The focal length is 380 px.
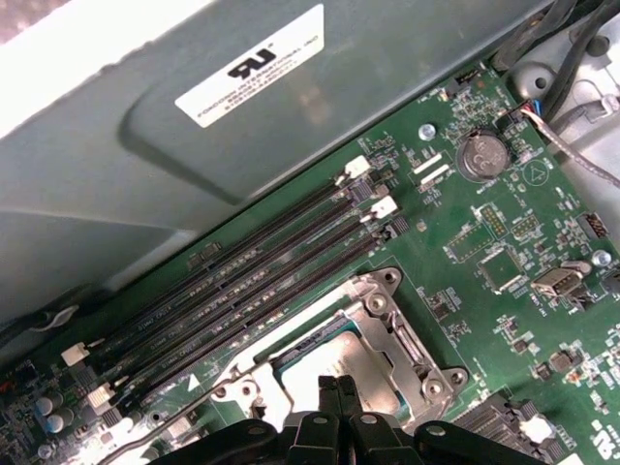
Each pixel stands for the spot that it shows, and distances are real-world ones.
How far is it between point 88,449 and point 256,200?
0.138m

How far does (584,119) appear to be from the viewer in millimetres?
196

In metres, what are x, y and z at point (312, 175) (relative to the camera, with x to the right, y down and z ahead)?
(0.001, -0.028, 0.177)

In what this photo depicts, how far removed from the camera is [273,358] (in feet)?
0.562

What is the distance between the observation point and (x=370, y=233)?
0.173 m

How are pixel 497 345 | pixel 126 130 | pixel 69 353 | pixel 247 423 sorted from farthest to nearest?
pixel 497 345
pixel 69 353
pixel 247 423
pixel 126 130

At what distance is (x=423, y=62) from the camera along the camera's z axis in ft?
0.462

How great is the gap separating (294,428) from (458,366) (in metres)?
0.098

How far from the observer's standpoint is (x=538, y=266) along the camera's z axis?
0.583ft

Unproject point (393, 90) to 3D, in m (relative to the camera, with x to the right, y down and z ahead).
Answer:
(0.034, -0.059, 0.154)

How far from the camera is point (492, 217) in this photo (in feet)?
0.584

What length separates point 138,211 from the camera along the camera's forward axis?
0.102 meters

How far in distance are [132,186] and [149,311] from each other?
107 mm

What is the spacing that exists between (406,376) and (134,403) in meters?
0.122

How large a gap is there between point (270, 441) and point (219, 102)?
3.36 inches

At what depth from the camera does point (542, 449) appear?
0.523ft

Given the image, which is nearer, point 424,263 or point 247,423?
point 247,423

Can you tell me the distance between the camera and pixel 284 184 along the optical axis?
179 millimetres

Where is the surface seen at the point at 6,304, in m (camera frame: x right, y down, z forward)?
(-0.094, 0.021, 0.117)

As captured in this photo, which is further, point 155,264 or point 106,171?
point 155,264

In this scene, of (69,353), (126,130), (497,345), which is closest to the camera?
(126,130)

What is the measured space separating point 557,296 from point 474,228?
0.050 m

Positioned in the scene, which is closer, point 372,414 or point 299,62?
point 299,62
